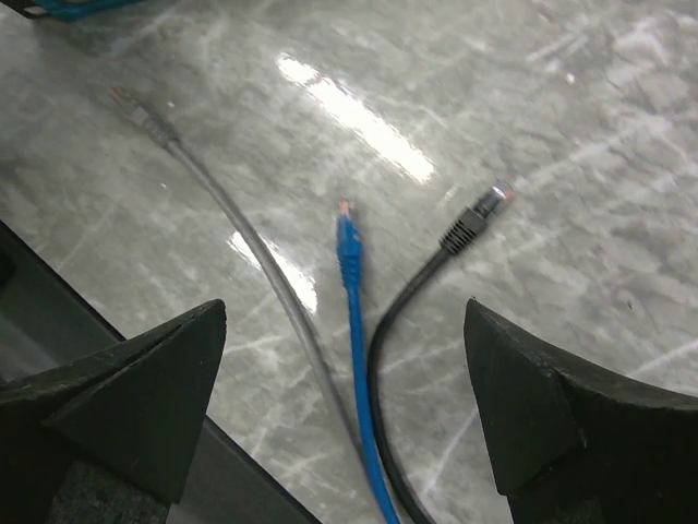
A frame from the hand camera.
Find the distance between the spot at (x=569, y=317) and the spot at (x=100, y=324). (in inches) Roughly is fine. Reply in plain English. In the real scene, the spot at (x=569, y=317) and the spot at (x=100, y=324) are separated by 10 inches, point to point.
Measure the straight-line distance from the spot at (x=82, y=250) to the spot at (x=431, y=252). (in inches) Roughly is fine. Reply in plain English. The spot at (x=82, y=250) and the spot at (x=431, y=252) sit about 8 inches from each other.
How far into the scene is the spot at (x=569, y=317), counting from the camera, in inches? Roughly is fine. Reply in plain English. The spot at (x=569, y=317) is at a depth of 8 inches.
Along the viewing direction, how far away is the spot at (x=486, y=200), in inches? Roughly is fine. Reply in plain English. The spot at (x=486, y=200) sits 8 inches from the camera.
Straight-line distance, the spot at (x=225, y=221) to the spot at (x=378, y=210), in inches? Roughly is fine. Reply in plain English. A string stretched from the spot at (x=225, y=221) to the spot at (x=378, y=210) would measure 3 inches.
